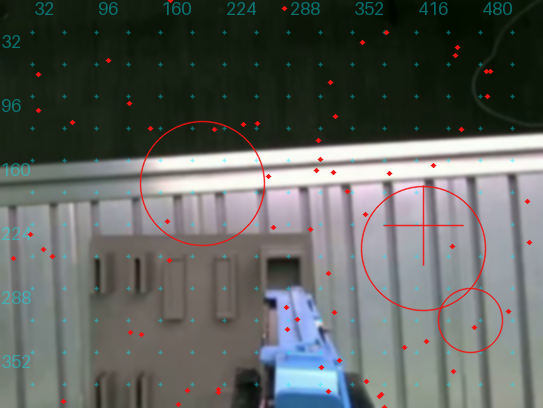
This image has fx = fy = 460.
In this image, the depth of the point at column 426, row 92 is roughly 4.2 feet.
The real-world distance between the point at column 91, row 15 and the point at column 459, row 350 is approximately 4.1 feet.
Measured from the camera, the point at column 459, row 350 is 1.4 feet away.
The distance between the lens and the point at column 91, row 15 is 4.1 feet.
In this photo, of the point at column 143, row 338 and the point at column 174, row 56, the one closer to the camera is the point at column 143, row 338.
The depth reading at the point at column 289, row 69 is 4.1 feet.
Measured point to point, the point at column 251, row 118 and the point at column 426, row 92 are 1.6 feet apart.
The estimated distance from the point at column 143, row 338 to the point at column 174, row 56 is 3.3 feet.
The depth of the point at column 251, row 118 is 4.1 feet.
